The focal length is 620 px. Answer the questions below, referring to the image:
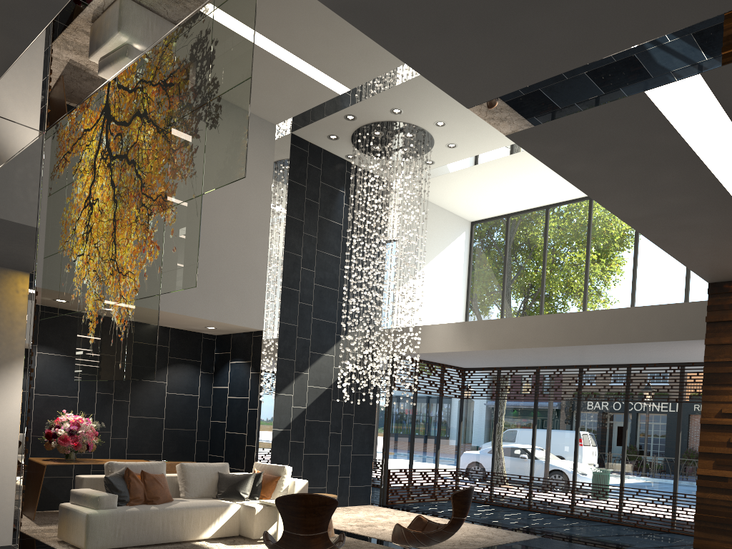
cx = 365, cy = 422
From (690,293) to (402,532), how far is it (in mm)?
7233

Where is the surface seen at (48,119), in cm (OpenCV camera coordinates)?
(-151, -144, 293)

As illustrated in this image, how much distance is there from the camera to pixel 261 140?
9.23 metres

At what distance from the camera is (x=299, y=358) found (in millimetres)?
9921

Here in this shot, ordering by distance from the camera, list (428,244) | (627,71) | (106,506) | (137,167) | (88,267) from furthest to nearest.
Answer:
(428,244)
(106,506)
(88,267)
(137,167)
(627,71)

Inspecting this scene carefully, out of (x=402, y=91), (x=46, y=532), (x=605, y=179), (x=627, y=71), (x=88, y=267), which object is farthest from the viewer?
(x=402, y=91)

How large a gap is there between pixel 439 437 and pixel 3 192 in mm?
10262

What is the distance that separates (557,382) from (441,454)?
273cm

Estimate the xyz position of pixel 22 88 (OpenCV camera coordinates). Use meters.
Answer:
(-1.48, -1.44, 2.65)

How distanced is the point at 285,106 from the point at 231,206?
1626mm

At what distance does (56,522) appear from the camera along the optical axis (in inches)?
300

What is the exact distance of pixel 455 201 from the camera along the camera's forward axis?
39.5 ft

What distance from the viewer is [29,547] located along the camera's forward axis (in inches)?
246

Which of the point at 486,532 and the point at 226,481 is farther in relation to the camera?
the point at 486,532

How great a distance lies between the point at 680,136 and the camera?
8.93ft

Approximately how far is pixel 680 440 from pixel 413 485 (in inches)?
185

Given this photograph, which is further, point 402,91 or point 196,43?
point 402,91

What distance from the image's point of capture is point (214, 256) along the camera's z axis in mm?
8720

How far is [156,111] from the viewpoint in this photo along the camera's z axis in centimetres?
423

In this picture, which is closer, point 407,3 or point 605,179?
point 407,3

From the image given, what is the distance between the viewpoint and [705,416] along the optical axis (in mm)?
5087

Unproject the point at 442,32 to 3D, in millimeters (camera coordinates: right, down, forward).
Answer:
(261, -1335, 2110)

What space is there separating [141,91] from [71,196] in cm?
131
